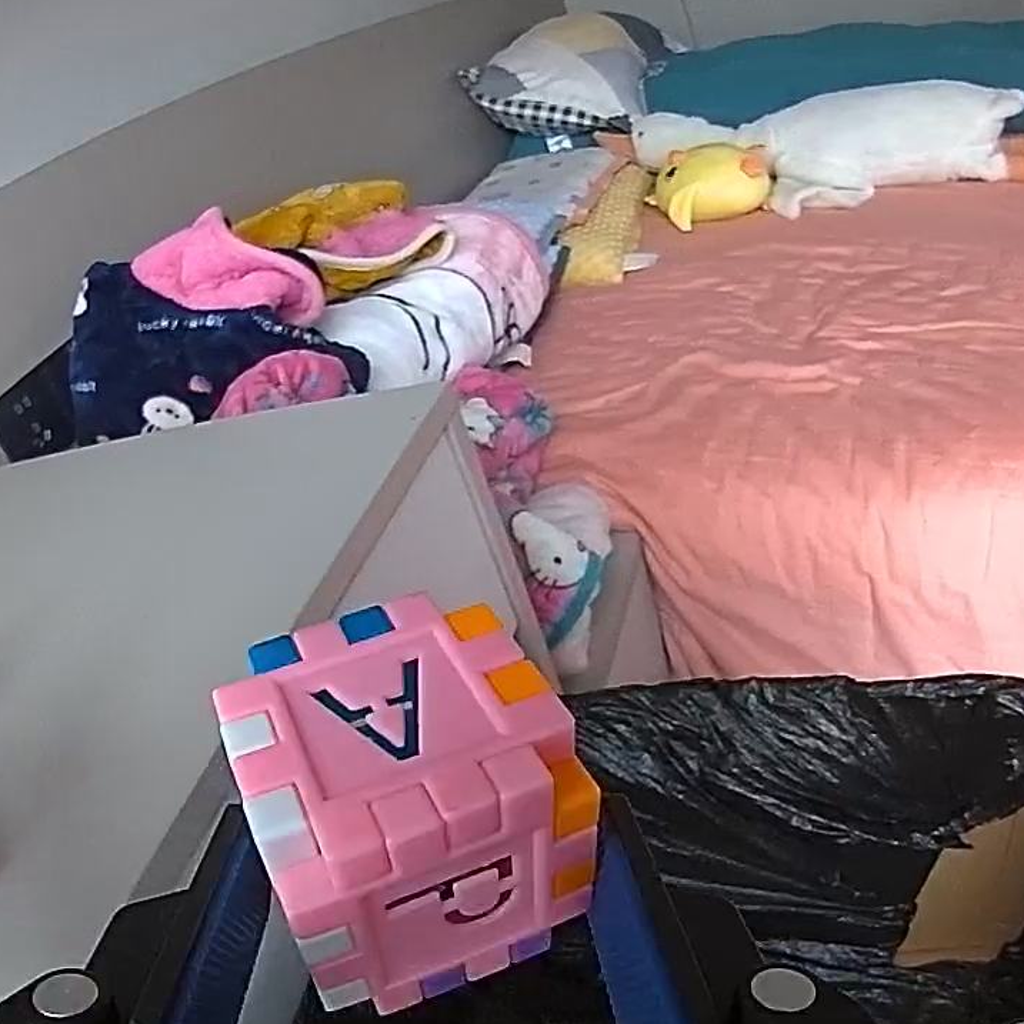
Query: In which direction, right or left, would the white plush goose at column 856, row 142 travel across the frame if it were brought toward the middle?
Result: Left
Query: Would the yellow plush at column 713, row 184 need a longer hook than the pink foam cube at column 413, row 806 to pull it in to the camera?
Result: Yes
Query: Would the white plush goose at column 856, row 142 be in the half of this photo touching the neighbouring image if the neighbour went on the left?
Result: No
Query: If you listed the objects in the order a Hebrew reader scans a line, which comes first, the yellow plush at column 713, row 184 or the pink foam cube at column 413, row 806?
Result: The yellow plush
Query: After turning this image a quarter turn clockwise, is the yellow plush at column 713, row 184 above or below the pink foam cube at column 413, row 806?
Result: Below
